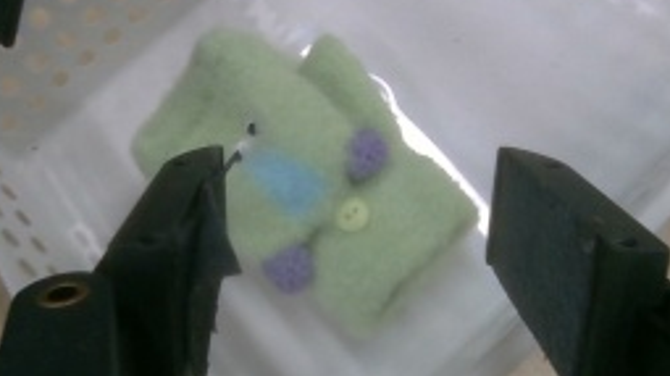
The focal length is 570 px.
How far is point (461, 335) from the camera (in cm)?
20.2
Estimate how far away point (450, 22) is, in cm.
24.6
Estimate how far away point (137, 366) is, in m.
0.072
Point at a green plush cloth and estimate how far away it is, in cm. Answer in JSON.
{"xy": [348, 211], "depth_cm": 18.8}
